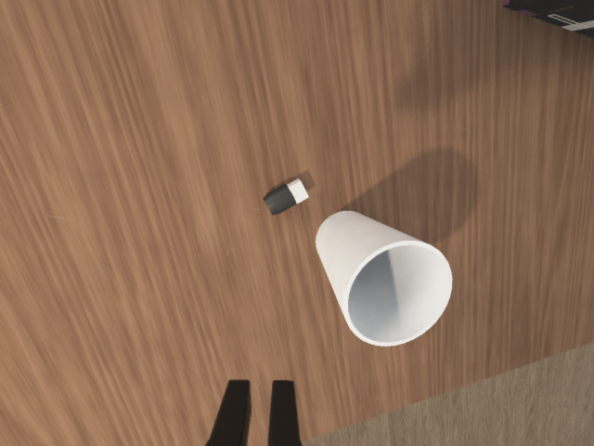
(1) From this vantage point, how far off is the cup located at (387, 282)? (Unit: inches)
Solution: The cup located at (387, 282) sits about 12 inches away.
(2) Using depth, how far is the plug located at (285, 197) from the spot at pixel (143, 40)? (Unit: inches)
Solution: About 6 inches, straight-line.
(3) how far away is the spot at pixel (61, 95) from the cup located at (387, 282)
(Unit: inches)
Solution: My estimate is 11 inches.
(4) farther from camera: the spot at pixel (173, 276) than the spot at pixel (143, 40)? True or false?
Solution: true
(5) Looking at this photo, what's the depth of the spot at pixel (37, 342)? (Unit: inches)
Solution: It's roughly 12 inches from the lens.
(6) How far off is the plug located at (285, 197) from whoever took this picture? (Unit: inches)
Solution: Roughly 12 inches from the viewpoint.
